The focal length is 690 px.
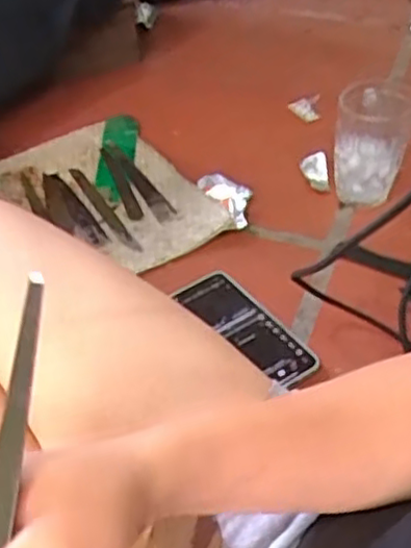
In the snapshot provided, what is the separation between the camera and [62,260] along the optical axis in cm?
46.2

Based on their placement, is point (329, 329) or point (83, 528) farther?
point (329, 329)

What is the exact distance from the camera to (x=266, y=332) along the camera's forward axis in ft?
2.238

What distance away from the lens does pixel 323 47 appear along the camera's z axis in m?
1.189

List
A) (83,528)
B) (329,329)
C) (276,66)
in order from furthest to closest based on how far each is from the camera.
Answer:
1. (276,66)
2. (329,329)
3. (83,528)

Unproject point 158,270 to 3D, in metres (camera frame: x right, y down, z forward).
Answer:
(-0.052, -0.002, 0.764)

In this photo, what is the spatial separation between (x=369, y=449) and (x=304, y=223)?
0.525m

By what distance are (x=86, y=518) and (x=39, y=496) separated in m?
0.019

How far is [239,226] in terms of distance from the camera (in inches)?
31.99

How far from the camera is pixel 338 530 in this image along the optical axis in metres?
0.342

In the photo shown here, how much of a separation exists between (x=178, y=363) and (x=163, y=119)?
1.972ft

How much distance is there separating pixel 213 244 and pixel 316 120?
0.307 meters

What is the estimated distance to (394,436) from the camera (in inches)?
13.02

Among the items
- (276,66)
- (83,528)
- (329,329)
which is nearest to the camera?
(83,528)

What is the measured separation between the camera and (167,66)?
1113 mm

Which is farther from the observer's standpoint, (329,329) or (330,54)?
(330,54)

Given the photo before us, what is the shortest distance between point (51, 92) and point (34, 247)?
58.5cm

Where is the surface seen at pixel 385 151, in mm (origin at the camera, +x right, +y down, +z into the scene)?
(193, -127, 802)

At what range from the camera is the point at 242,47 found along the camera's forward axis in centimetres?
120.9

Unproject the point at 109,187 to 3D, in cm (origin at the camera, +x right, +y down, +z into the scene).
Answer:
(-11.7, -10.2, 86.3)

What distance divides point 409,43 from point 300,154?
0.396m

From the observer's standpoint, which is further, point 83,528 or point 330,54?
point 330,54

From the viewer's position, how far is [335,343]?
2.264ft
